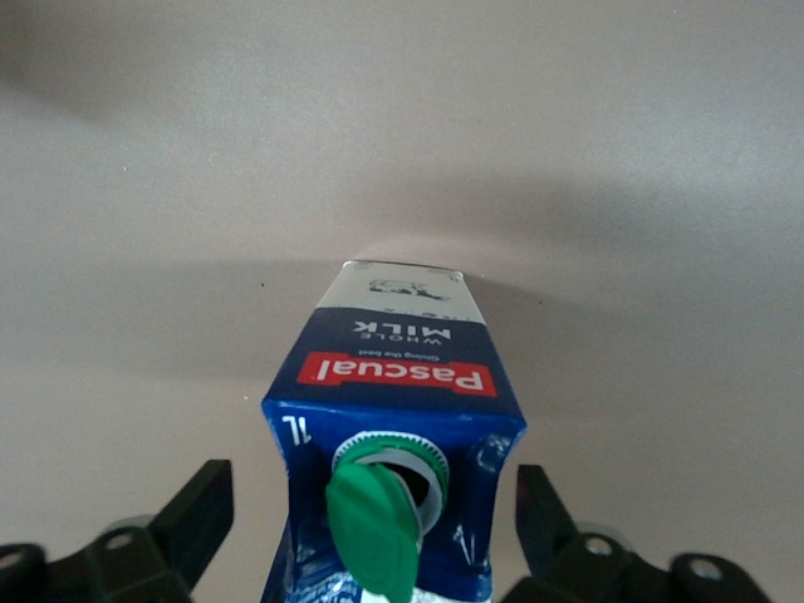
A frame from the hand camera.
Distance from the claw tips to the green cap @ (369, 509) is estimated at 5.4 cm.
